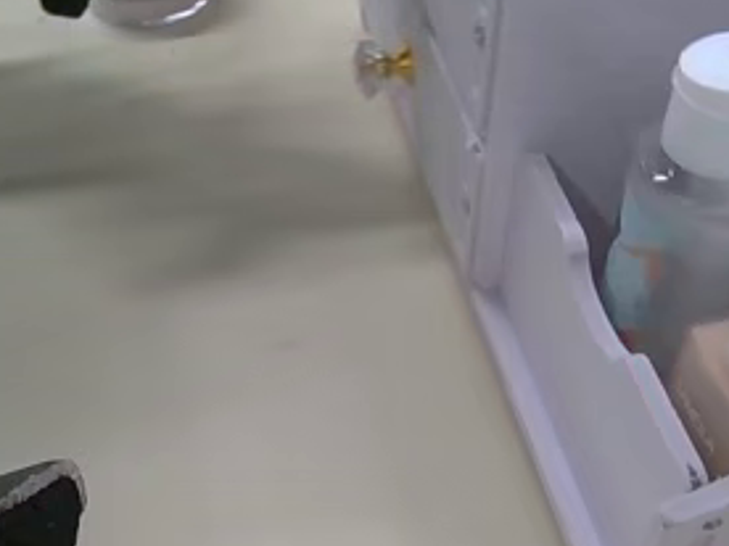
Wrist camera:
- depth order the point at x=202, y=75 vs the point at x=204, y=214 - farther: point at x=202, y=75
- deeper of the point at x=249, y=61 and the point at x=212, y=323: point at x=249, y=61
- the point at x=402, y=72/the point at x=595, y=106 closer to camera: point at x=595, y=106
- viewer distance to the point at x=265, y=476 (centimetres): 27.2
